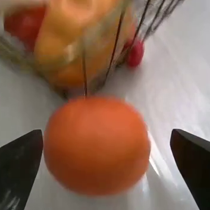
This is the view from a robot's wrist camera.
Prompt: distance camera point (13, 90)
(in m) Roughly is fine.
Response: Depth: 0.23 m.

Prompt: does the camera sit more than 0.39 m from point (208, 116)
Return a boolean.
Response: False

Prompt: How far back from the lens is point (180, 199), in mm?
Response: It's roughly 168 mm from the lens.

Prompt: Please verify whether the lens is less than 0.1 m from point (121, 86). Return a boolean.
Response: False

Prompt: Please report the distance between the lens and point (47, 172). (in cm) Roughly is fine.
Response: About 19 cm from the camera.

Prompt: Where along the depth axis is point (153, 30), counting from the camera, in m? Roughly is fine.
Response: Maybe 0.24 m.

